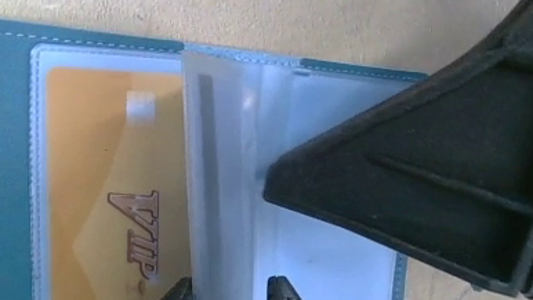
Would taping a card over the left half of the image leave the gold card at (x=115, y=123) mostly uncovered?
No

If the photo were rotated a quarter turn clockwise, would the wallet end up nearer the top or bottom?
Top

